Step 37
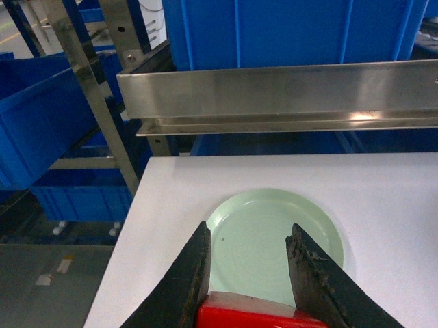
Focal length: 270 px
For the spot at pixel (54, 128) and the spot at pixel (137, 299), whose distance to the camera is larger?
the spot at pixel (54, 128)
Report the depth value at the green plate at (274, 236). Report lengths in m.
roughly 0.377 metres
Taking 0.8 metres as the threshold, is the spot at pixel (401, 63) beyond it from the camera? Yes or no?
no
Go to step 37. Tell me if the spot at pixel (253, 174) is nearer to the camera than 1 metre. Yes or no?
yes
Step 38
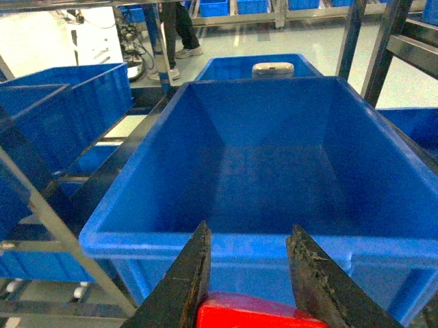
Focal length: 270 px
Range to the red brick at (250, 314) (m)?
roughly 0.071 metres
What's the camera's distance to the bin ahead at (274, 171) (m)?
roughly 0.608 metres
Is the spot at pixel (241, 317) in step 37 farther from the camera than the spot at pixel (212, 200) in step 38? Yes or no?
no
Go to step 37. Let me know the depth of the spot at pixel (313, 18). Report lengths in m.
roughly 0.327 metres
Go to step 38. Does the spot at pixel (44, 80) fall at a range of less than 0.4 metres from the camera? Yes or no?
no
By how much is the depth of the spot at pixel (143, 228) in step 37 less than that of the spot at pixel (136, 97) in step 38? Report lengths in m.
0.678 metres
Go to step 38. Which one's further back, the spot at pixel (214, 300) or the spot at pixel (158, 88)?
the spot at pixel (158, 88)
